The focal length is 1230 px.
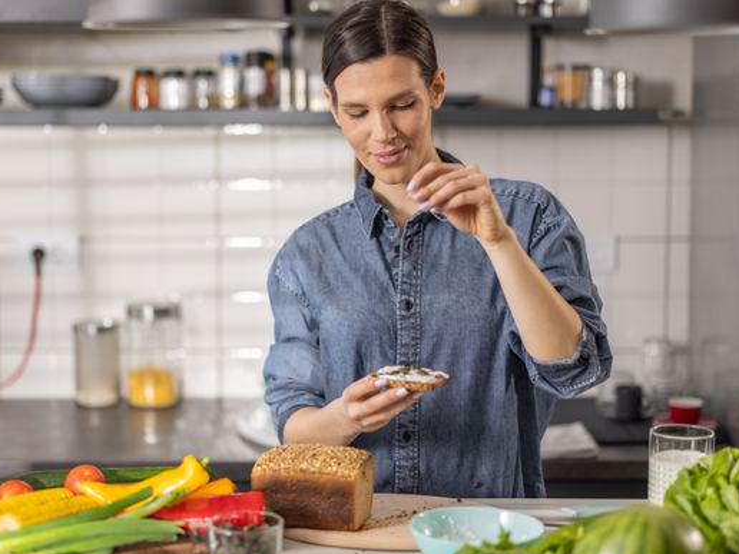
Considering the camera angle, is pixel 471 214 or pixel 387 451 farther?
pixel 387 451

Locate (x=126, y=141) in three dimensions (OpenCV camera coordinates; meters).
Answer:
(-0.75, -0.42, 3.78)

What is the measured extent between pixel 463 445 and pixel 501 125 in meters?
1.54

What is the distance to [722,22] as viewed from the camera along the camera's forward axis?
7.15 ft

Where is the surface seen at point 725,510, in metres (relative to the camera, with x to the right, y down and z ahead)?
(0.45, 0.29, 1.56)

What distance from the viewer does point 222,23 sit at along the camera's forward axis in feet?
7.14

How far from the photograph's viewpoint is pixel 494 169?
3770 millimetres

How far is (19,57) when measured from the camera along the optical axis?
376 centimetres

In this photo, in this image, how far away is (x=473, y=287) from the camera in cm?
213

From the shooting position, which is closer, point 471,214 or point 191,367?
point 471,214

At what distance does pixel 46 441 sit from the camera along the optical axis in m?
3.31

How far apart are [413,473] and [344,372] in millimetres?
213

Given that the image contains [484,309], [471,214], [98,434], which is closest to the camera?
[471,214]

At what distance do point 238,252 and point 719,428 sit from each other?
1.52 meters

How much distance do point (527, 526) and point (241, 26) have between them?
103cm

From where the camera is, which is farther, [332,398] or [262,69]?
[262,69]

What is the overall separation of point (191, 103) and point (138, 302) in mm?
638

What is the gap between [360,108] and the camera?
6.55 ft

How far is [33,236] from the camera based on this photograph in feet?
12.4

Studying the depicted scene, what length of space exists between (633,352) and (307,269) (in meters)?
1.92

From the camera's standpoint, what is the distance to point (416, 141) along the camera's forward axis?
6.62ft

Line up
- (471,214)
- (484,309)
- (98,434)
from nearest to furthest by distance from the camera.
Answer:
(471,214) < (484,309) < (98,434)

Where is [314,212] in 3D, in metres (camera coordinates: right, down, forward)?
(-0.17, -0.20, 3.82)
